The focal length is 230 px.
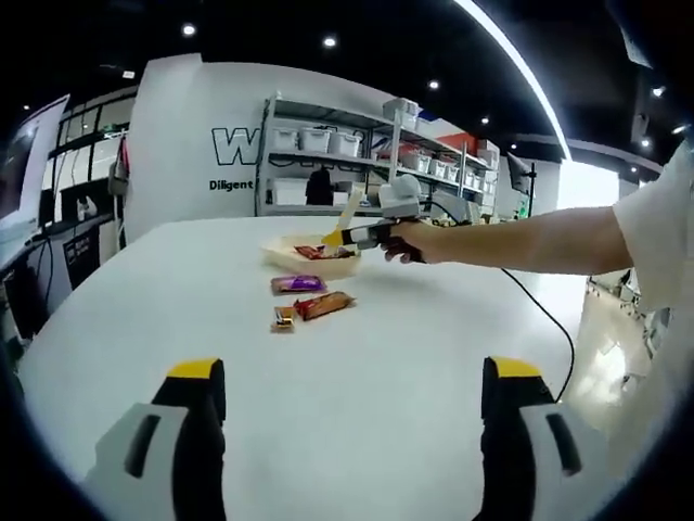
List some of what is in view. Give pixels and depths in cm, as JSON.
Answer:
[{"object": "counter", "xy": [358, 347], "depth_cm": 23.5}]

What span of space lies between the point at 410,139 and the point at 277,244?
10.150 feet

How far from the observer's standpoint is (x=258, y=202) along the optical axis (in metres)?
2.314

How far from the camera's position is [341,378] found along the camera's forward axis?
190 millimetres

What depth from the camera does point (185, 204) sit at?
2008 mm

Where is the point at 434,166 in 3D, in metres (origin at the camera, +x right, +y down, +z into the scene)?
(1.190, -1.357, 2.930)

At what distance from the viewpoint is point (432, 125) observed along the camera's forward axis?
10.728 feet

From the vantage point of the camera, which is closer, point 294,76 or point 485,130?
point 294,76

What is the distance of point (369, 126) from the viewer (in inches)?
102.06

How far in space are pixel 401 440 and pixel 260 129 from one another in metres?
2.871

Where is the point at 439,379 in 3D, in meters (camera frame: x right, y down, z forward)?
(0.086, 0.115, 0.190)

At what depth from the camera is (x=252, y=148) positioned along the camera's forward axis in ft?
7.297

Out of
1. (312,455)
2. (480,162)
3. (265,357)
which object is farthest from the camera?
(480,162)

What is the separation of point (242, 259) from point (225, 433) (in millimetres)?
400

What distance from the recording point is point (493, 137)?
3748 mm

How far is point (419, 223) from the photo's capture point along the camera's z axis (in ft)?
1.197

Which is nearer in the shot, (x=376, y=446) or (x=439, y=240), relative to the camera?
(x=376, y=446)

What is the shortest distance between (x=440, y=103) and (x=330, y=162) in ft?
8.229
